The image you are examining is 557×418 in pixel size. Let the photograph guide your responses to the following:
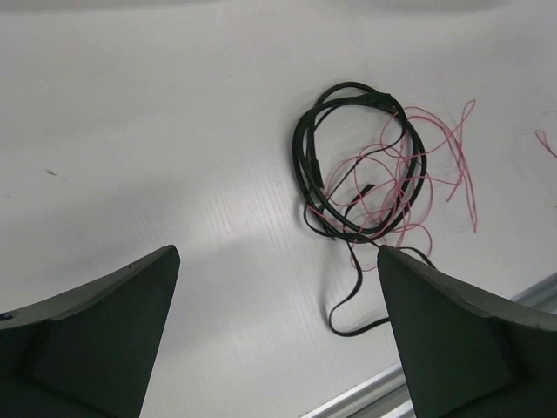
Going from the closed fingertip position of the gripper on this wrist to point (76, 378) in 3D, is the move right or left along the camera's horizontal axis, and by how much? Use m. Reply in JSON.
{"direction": "left", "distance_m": 0.045}

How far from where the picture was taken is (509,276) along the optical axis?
38.1 cm

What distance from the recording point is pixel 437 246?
13.99 inches

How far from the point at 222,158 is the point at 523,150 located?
1.146 ft

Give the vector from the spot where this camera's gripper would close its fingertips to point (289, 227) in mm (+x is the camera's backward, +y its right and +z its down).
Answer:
(-161, 10, -5)

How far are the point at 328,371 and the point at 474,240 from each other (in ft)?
0.692

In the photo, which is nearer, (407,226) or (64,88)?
(64,88)

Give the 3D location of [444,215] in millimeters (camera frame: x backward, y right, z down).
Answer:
(-359, 173, 1)

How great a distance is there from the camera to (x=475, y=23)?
1.255ft

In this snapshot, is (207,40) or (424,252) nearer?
(207,40)

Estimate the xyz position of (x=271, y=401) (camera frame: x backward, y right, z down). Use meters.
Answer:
(-0.300, -0.008, 0.165)

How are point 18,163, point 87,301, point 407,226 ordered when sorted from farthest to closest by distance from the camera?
point 407,226 > point 18,163 > point 87,301

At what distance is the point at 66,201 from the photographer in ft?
0.859

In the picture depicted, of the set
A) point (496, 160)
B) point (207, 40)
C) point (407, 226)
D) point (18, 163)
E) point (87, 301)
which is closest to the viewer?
point (87, 301)

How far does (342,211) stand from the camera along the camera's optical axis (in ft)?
1.070

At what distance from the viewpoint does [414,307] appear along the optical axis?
11.0 cm

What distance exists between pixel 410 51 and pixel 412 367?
342 millimetres

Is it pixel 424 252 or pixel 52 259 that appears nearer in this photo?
pixel 52 259

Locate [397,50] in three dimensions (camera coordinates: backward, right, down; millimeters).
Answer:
(-351, 121, -170)

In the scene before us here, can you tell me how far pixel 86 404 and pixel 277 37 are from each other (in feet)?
1.039

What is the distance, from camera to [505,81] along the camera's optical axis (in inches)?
15.39

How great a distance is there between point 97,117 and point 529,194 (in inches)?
18.01

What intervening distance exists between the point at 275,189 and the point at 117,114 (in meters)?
0.144

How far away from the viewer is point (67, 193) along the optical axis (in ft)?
0.860

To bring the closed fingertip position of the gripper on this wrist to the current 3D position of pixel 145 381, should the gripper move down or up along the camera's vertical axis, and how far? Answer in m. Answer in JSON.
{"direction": "down", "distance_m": 0.040}

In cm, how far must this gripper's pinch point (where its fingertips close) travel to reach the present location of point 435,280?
6.8

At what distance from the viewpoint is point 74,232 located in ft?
0.862
